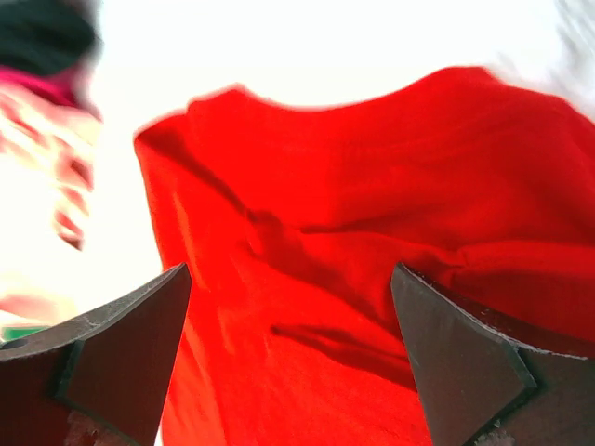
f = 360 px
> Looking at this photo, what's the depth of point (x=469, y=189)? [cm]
12.8 centimetres
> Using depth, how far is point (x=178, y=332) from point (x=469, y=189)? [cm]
11.8 centimetres
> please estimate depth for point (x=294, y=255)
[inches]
6.8 inches
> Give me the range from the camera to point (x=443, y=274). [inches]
5.3 inches
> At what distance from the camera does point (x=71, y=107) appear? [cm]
31.7 centimetres
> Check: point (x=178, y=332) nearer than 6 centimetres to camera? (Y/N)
N
